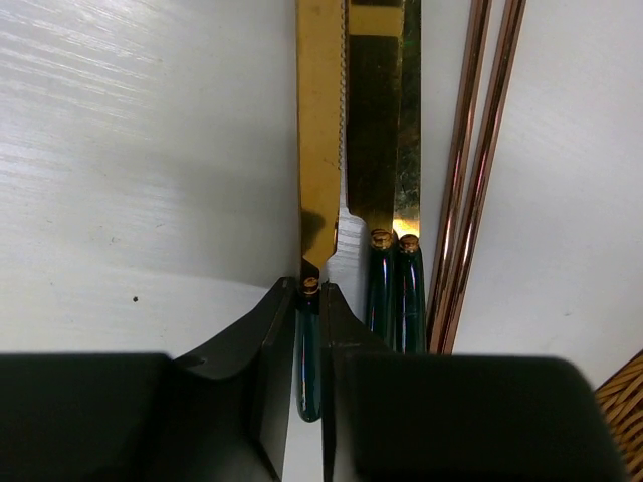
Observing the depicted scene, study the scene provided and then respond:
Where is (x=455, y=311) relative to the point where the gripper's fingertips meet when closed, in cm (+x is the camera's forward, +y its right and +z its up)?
(3.0, 6.7, -1.4)

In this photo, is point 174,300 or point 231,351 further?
point 174,300

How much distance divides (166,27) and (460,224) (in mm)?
116

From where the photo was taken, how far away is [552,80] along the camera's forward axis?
126 mm

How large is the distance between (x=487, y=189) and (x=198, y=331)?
123 mm

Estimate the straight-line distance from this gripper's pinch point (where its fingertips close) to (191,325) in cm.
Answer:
4.6

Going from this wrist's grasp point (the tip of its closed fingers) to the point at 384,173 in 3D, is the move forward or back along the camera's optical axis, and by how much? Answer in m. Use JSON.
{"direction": "back", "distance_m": 0.022}

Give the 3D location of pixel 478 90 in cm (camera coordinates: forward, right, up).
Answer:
(12.2, 4.9, 4.8)

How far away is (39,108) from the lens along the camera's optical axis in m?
0.099

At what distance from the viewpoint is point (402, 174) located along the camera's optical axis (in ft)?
0.424

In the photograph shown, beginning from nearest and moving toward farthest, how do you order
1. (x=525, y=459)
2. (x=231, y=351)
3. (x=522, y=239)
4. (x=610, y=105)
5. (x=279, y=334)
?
(x=525, y=459) < (x=231, y=351) < (x=279, y=334) < (x=610, y=105) < (x=522, y=239)

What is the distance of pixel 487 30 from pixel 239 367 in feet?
0.367

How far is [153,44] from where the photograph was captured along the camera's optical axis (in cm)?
9.6

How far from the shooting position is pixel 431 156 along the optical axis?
0.432ft

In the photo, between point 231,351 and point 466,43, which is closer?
point 231,351

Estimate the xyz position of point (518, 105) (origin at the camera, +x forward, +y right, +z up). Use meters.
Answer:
(0.129, 0.065, 0.046)

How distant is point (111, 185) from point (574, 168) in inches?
6.36

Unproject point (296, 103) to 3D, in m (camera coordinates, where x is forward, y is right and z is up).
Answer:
(0.112, -0.007, 0.040)

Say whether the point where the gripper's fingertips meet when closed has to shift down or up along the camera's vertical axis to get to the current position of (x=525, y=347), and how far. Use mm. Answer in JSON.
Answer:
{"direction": "down", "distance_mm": 40}

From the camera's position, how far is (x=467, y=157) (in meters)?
0.135

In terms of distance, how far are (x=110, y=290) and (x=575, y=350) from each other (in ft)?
0.797

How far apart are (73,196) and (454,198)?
12.4 centimetres

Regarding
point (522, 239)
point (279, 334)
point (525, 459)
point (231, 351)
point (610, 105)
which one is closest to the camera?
point (525, 459)

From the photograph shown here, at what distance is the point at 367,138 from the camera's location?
0.394 ft

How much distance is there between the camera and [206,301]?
0.479ft

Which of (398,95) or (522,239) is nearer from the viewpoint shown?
(398,95)

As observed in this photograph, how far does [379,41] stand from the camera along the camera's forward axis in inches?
4.12
